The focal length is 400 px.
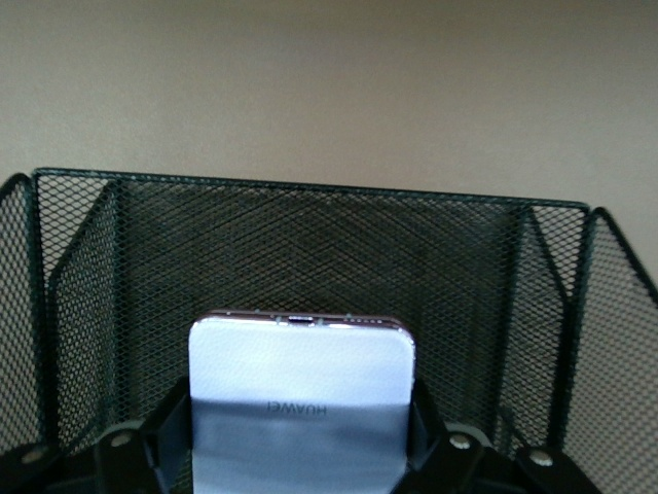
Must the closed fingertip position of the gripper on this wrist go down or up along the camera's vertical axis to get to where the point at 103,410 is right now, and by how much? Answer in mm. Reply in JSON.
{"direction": "down", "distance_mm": 35}

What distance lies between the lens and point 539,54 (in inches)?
9.29

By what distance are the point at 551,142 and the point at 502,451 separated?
198 mm

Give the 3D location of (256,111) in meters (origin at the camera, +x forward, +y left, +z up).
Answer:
(0.230, 0.043, 0.079)

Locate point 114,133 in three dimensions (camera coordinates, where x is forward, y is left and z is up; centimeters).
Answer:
(22.7, 12.5, 6.6)

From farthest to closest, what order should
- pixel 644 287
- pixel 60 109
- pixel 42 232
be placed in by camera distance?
pixel 60 109 → pixel 42 232 → pixel 644 287

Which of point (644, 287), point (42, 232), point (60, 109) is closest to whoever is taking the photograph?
point (644, 287)

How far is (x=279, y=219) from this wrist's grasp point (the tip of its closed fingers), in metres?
0.107

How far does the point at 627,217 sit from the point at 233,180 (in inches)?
9.67

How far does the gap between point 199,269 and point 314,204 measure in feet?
0.258

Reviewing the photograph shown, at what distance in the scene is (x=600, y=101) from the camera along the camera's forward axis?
24.1cm

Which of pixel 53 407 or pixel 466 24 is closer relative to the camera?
pixel 53 407

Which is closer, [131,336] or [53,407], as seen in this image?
[53,407]

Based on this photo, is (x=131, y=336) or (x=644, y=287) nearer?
(x=644, y=287)

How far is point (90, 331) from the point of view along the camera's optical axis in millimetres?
213

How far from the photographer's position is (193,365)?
0.132 meters

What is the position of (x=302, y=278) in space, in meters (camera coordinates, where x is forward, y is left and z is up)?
(0.242, 0.017, -0.018)

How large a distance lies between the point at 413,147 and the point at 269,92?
3.56 inches

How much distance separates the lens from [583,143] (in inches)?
9.59

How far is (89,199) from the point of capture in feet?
0.690

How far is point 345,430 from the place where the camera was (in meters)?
0.132

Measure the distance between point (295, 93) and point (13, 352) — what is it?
184 millimetres

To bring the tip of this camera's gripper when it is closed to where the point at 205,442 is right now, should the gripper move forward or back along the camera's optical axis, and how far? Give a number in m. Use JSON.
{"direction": "back", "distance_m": 0.029}

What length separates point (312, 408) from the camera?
132mm

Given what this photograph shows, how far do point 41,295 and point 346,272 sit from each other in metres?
0.152

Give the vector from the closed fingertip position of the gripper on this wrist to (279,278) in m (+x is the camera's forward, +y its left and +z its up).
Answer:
(0.077, 0.021, 0.042)

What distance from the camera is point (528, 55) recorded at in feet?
0.774
